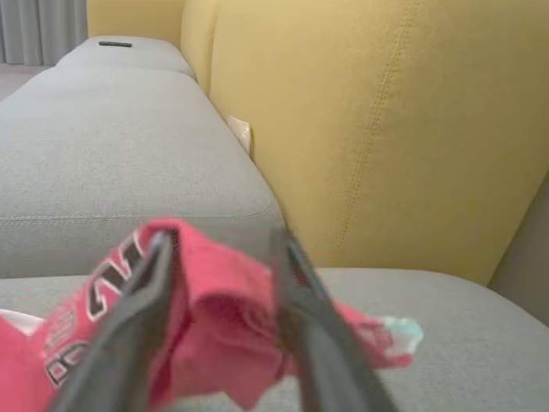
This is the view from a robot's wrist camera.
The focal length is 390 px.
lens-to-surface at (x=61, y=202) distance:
47.1cm
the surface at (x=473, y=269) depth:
61.7cm
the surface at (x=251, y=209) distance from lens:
56.8cm
